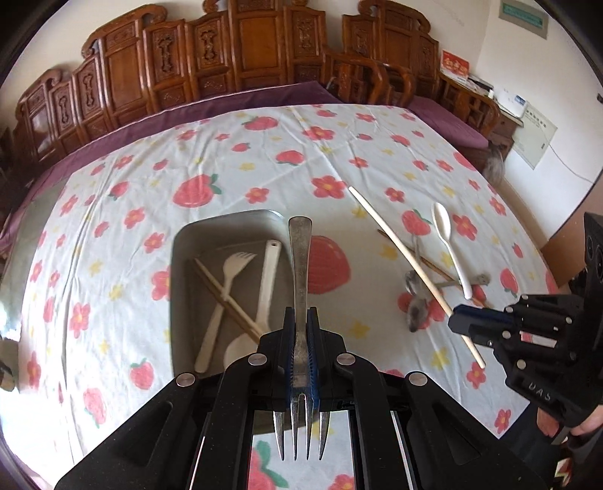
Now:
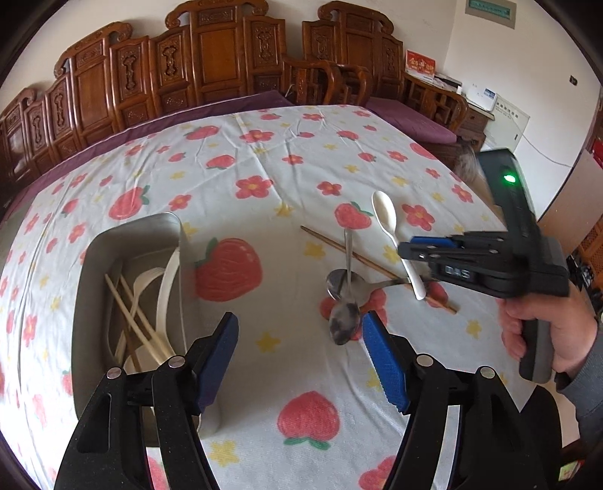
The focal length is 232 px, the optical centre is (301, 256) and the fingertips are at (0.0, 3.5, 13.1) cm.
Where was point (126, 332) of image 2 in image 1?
[217, 322]
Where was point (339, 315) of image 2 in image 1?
[415, 308]
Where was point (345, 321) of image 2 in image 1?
[419, 313]
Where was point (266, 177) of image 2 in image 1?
[339, 178]
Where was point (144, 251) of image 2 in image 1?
[229, 243]
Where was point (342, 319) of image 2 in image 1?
[418, 312]
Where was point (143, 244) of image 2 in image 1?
[232, 237]
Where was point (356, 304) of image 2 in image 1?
[425, 300]
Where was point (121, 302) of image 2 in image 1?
[216, 293]
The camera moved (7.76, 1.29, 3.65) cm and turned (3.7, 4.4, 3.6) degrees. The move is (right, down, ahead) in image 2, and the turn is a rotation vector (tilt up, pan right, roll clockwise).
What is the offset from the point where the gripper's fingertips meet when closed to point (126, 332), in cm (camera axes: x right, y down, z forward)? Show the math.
Same point in image 1: (217, 322)
Lens distortion: too large to triangulate
Depth by eye ~ 16.3 cm
Right of the camera ~ -16.4 cm
Down from the camera ~ 7.1 cm
From the fingertips = (right, down, depth) - fingertips = (-16.4, 7.1, 16.3) - (0.0, 3.5, 13.1) = (-16.4, 3.6, 3.2) cm
If I closed now, would that point be between the fingertips? no
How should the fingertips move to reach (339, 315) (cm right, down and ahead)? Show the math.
Same point in image 1: (415, 308)
Lens distortion: too large to triangulate
Depth by eye ~ 19.8 cm
Right of the camera ~ 3.4 cm
Down from the camera ~ 5.2 cm
From the fingertips = (right, down, depth) - fingertips = (3.4, 5.2, 19.8) - (0.0, 3.5, 13.1) = (3.4, 1.7, 6.7) cm
If I closed now, would that point be between the fingertips? no
